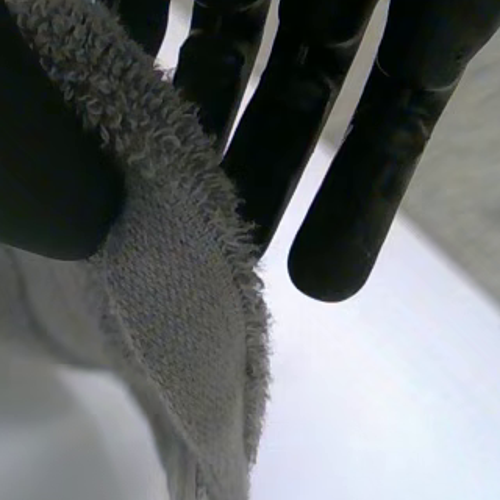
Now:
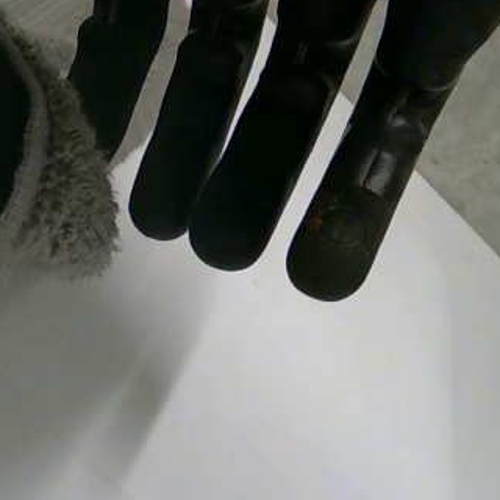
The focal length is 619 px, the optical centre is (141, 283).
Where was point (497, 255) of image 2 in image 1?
out of view
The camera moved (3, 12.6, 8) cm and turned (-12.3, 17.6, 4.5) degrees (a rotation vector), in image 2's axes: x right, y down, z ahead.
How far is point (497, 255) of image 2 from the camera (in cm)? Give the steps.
Match in image 1: out of view, so can't triangulate
Depth ≈ 61.5 cm
